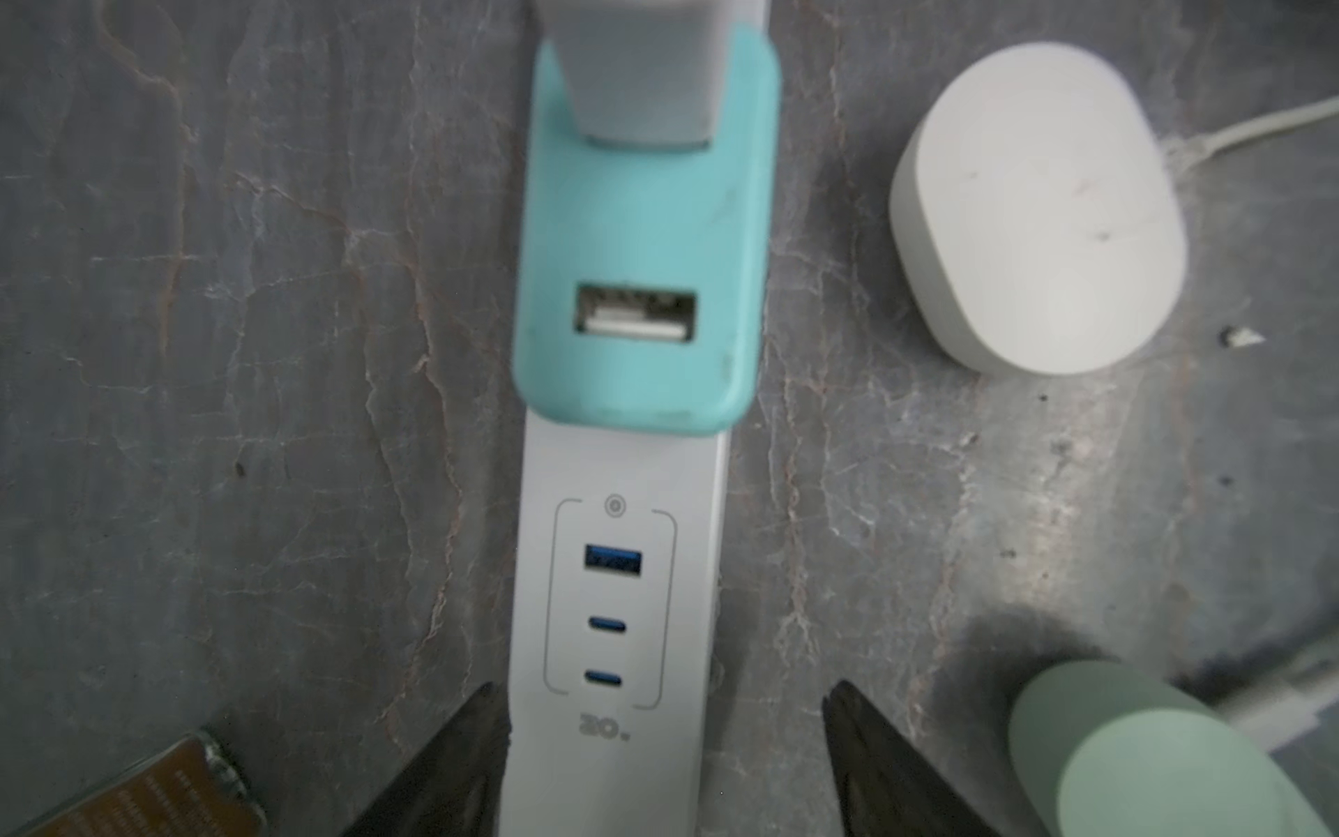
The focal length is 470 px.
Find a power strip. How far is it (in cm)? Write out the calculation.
Location: (621, 495)
Edges: (512, 624), (711, 640)
Size in pixels = √((711 − 512)² + (640 − 624)²) = 200 px
Physical size ≈ 4.3 cm
Distance from the camera = focal length × physical size ÷ size in pixels = 470 × 4.3 ÷ 200 = 10.1 cm
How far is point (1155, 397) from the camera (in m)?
0.107
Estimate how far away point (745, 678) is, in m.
0.126
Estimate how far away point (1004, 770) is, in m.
0.117
